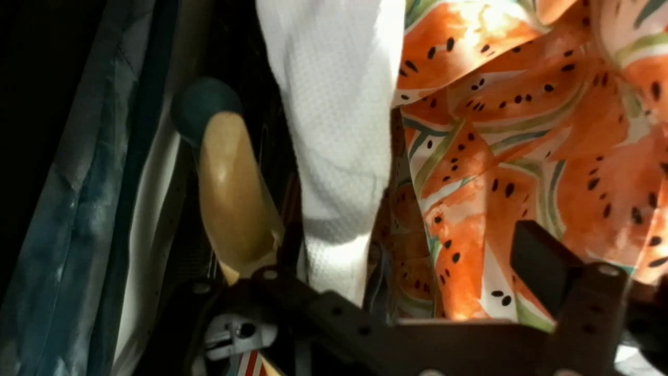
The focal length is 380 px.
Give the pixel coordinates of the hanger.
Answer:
(229, 194)

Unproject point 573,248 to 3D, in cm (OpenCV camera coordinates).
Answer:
(10.4, 2.5, 16.8)

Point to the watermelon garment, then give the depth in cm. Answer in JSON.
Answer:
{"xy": [500, 209], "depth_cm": 23.2}

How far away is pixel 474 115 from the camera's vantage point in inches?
9.93

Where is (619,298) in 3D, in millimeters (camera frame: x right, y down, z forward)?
(72, 27, 97)

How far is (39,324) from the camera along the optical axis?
156 millimetres

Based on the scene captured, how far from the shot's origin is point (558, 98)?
0.223 meters

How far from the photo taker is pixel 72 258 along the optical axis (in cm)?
16.6

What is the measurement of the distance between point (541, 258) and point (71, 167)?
196 millimetres

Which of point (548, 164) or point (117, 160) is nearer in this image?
point (117, 160)

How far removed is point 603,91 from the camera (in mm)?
191

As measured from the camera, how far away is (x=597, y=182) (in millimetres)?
166

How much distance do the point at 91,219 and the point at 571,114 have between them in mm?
250

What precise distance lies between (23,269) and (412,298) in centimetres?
29.1

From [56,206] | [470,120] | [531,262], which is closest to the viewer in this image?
[531,262]

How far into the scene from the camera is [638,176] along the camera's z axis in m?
0.143

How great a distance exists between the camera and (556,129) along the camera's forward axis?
0.721 feet

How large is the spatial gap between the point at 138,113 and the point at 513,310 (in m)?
0.227
